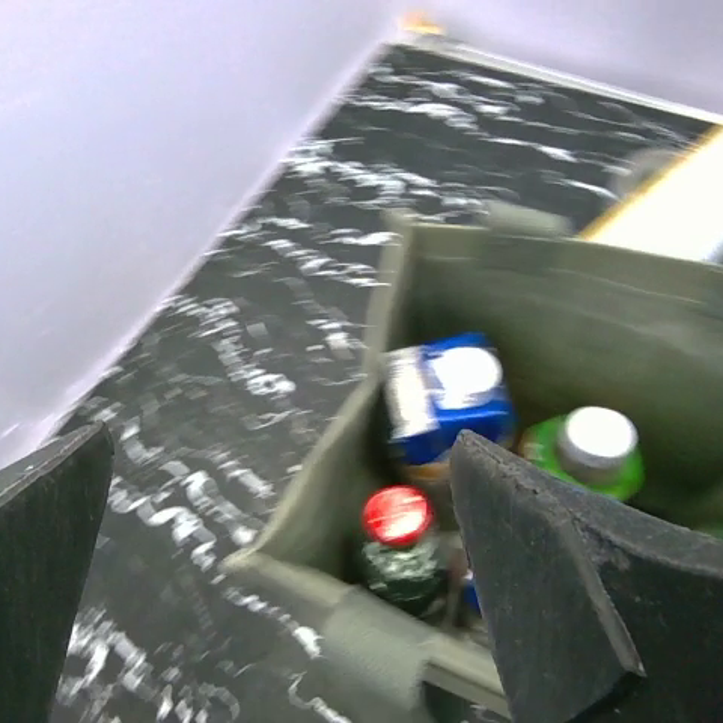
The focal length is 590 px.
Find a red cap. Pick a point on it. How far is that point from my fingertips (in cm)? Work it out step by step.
Where the fingertips would meet: pixel (276, 440), depth ~ 14.9 cm
Red cap: pixel (396, 512), depth ~ 26.4 cm
Ahead = object depth - fingertip depth = 26.4 - 14.9 = 11.5 cm
Right of the fingertips ~ 5.2 cm
Down from the fingertips ~ 4.7 cm
Distance = sqrt(ahead**2 + right**2 + down**2) = sqrt(11.5**2 + 5.2**2 + 4.7**2) = 13.5 cm
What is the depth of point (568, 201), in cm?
66.4
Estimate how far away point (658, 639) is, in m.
0.065
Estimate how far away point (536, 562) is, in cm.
9.7
